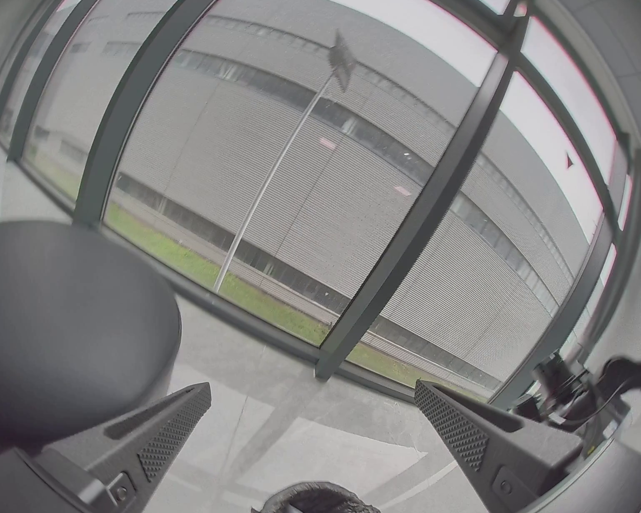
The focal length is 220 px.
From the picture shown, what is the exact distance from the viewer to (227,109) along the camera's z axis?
30.67 inches

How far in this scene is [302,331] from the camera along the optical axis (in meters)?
1.025

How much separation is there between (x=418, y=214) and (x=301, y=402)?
842mm

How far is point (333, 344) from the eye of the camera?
0.904 meters

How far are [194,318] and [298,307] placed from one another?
19.04 inches

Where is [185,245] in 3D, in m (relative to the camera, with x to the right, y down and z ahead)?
(-0.653, -0.066, 0.938)

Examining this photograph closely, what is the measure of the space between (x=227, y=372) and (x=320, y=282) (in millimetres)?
552

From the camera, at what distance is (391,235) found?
3.078ft

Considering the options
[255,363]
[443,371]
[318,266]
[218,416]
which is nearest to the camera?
[218,416]

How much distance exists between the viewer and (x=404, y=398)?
3.218ft

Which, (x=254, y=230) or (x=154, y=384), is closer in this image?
(x=154, y=384)

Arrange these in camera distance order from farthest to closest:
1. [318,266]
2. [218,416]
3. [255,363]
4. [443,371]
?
[443,371], [318,266], [255,363], [218,416]

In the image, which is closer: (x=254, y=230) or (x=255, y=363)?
(x=255, y=363)

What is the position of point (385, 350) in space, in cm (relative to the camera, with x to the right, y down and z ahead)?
(35.4, 50.2, 107.0)

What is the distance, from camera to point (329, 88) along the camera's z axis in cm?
76.6

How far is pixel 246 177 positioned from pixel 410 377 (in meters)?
1.377

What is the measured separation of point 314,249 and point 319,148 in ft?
1.396

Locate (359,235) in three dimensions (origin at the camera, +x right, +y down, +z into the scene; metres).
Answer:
(0.168, -0.093, 0.936)

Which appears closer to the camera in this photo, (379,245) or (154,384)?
(154,384)

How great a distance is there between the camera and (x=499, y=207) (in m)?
0.856

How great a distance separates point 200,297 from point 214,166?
57.9 centimetres

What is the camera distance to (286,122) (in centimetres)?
80.3

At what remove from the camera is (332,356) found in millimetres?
886
